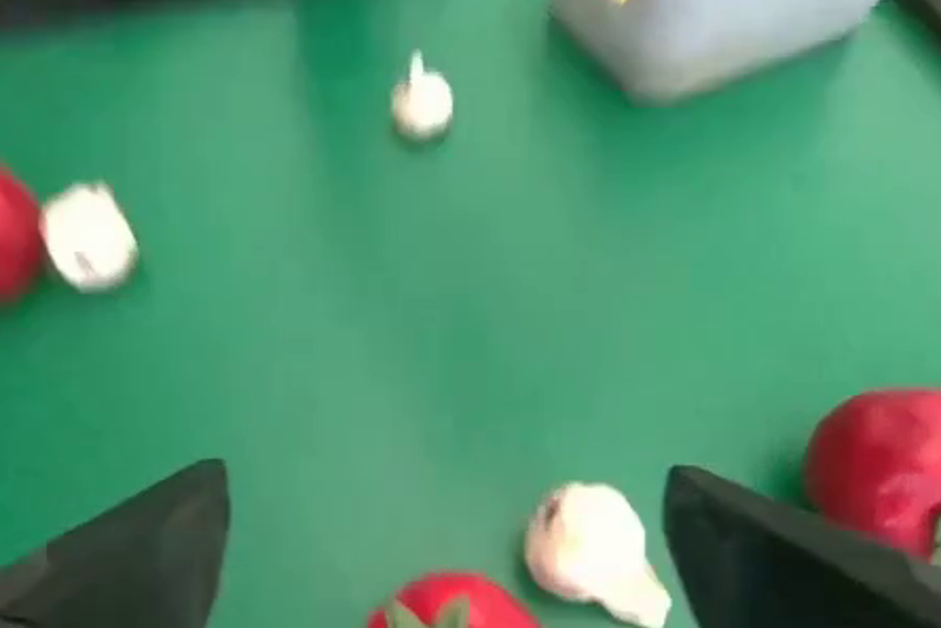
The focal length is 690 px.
Horizontal alignment with the red tomato seen at (918, 453) requires moving which way, left or right?
A) left
B) right
Answer: B)
What's the forward offset of the white garlic bulb seen at (419, 102) from the fingertips along the tool axis?
A) 547 mm
B) 328 mm
Answer: B)
How far ahead, along the approach direction, is the red tomato seen at (918, 453) from the gripper fingers?
A) 115 mm
B) 241 mm
Answer: A)
Does the hand's line of travel pass the white garlic bulb seen at (419, 102) at a distance of 50 mm or less?
A) No
B) Yes
Answer: A)
